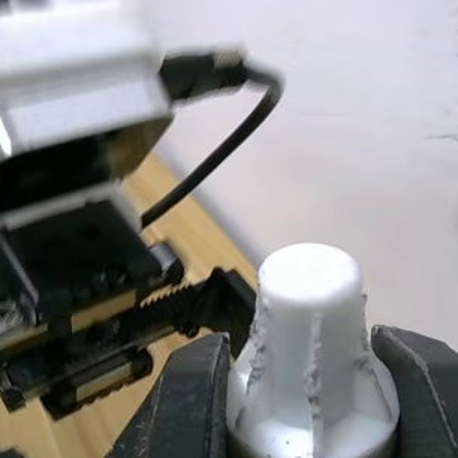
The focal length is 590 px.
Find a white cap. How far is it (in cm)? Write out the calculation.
Position in the image: (310, 404)
Endpoints: (228, 396), (395, 396)
Size in pixels = 395 - 228 = 167 px
Actual size ~ 2.4 cm
Depth = focal length * actual size / size in pixels = 590 * 2.4 / 167 = 8.5 cm
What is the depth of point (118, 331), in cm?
17.0
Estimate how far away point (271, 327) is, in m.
0.08
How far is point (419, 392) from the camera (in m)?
0.08
